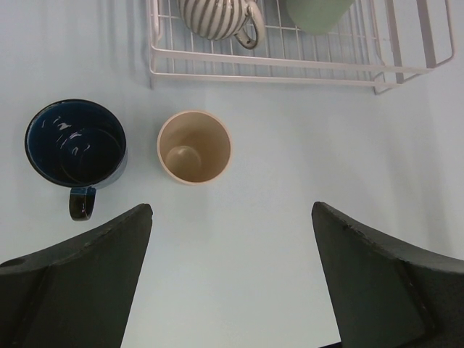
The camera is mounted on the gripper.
If a robot used the tan cup at (193,141)'s position as its estimate of where the pale green cup at (315,16) is, which way would that estimate be off in the image, right or left?
left

If the photo were rotated 90 degrees clockwise, which would be further right: the pale green cup at (315,16) or the tan cup at (193,141)?
the pale green cup

If the wrist camera were aimed at the tan cup at (193,141), which way should it pan to aim at the pale green cup at (315,16), right or left?
right

